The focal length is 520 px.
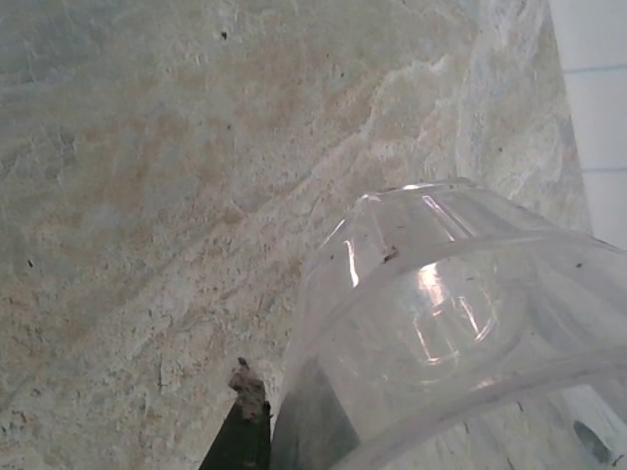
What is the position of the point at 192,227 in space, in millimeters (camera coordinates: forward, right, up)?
(132, -31, 2)

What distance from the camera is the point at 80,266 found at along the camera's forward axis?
0.111 meters

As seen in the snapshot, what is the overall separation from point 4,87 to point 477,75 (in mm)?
203

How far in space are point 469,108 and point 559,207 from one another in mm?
117

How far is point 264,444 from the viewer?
7.4cm

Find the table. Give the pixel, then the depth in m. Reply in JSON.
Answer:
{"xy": [53, 173], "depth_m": 0.107}

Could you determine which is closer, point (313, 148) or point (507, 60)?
point (313, 148)

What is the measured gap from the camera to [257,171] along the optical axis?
0.485 ft

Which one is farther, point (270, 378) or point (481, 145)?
point (481, 145)

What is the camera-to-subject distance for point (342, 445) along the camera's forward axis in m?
0.069

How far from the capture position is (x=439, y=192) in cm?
21.8

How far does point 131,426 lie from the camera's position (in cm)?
12.0

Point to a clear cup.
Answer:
[479, 333]

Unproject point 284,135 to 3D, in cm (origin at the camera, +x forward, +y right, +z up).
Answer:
(15.6, -0.9, 3.0)

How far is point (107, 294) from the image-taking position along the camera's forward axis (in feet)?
0.379

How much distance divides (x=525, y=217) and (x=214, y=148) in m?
0.193

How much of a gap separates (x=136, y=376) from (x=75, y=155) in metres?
0.053

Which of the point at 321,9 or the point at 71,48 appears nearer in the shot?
the point at 71,48

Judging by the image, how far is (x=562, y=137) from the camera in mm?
321
